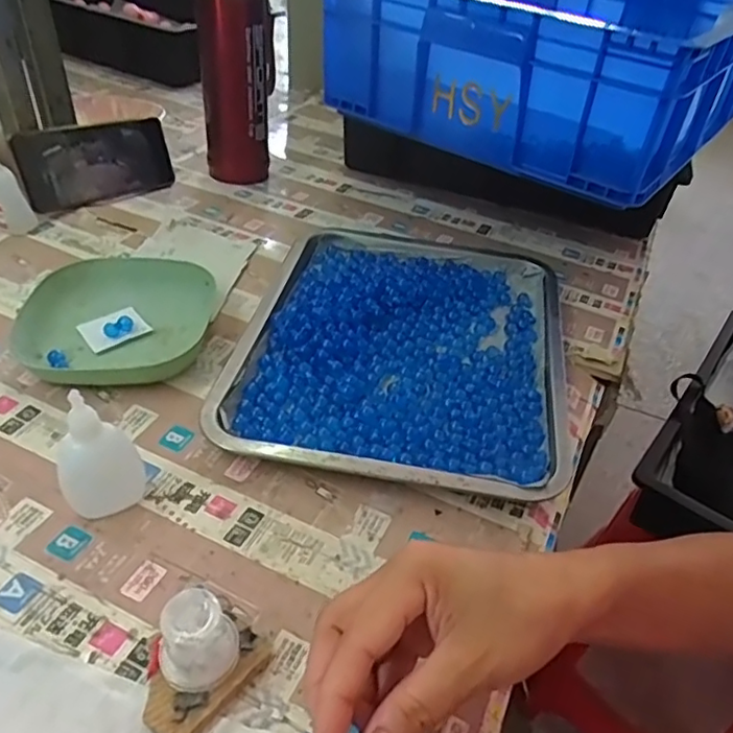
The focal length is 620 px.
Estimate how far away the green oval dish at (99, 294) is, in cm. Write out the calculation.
Edges: (14, 320), (212, 320)
Real size ≈ 16.5 cm
Size in the image = 212 - 14 = 198 px
Distance from the camera = focal length · real size / size in the image = 620 · 16.5 / 198 = 51.7 cm
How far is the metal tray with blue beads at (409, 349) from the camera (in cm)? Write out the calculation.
Edges: (205, 398), (573, 459)
Real size ≈ 32.5 cm
Size in the image = √((573 - 205)² + (459 - 398)²) = 373 px
Distance from the camera = focal length · real size / size in the image = 620 · 32.5 / 373 = 54.0 cm
